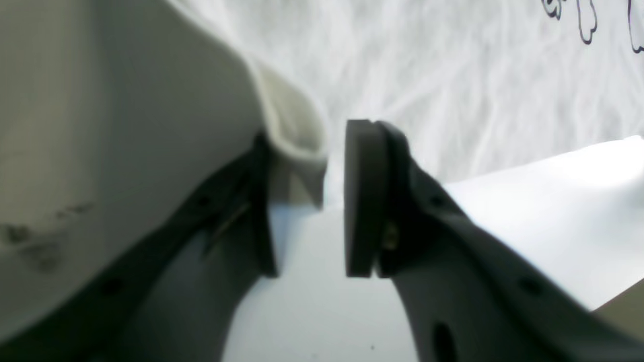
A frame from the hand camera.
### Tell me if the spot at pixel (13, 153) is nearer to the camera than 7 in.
Yes.

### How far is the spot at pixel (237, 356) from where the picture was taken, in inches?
4.2 in.

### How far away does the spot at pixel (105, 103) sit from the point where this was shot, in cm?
8.9 cm.

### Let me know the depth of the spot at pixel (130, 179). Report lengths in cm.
9.2 cm.

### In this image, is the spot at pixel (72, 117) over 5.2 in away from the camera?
No.

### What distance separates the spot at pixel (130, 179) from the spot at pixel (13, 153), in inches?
0.9 in.

